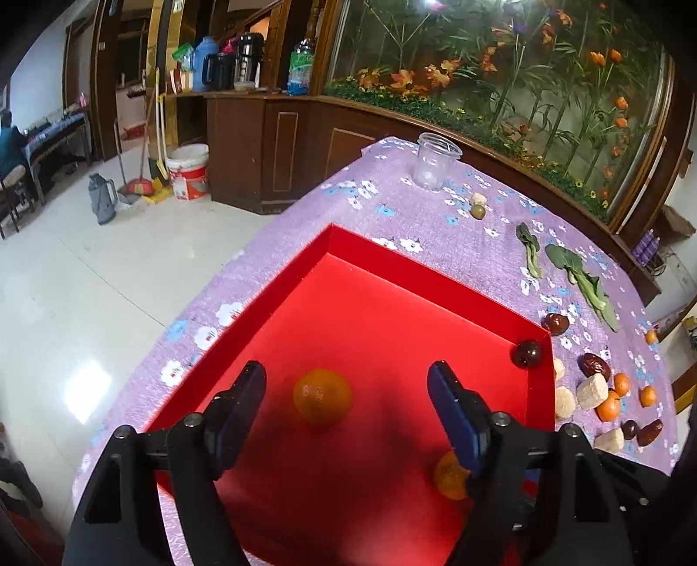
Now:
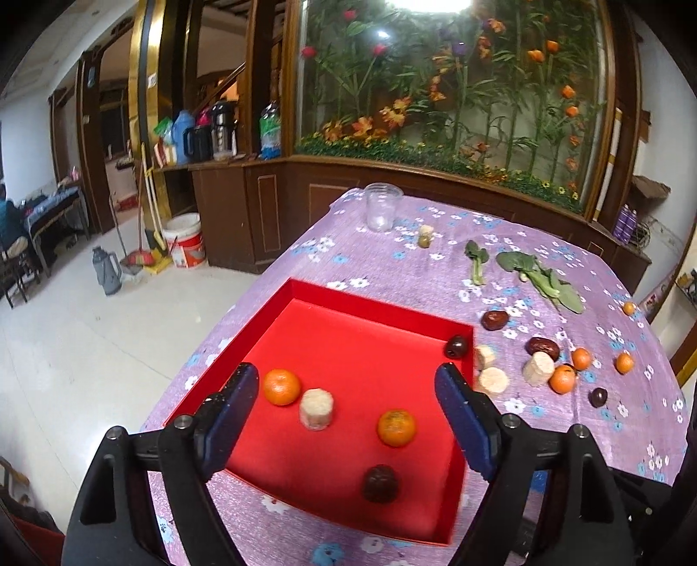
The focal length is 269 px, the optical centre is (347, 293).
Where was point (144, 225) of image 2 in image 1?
[148, 154]
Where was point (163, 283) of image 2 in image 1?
[160, 214]
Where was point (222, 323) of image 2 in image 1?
[224, 275]
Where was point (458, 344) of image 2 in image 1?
[534, 352]
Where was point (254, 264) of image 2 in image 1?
[259, 203]
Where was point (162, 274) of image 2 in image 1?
[160, 204]
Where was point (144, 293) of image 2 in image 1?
[138, 224]
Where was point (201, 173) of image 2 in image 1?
[217, 102]
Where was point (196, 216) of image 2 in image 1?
[205, 147]
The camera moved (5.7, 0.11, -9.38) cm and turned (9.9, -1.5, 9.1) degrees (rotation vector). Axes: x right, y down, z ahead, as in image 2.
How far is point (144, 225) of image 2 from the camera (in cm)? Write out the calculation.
Same point in image 1: (148, 154)
Lens distortion: too large to triangulate
Depth: about 169.3 cm
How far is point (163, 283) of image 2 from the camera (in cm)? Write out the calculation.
Same point in image 1: (160, 214)
Lens distortion: too large to triangulate
Depth: about 155.1 cm
